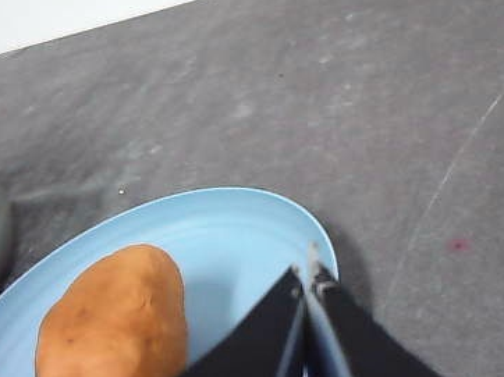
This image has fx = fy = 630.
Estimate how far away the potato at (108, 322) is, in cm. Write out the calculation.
Physical size ≈ 5.8 cm
Opposite edges: (42, 322), (185, 322)
Size in the image = 185 − 42 = 143 px
Distance from the camera = focal length × physical size / size in the image = 630 × 5.8 / 143 = 25.6 cm
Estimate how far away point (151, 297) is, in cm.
26.3
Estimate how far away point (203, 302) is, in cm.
32.1
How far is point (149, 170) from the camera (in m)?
0.464
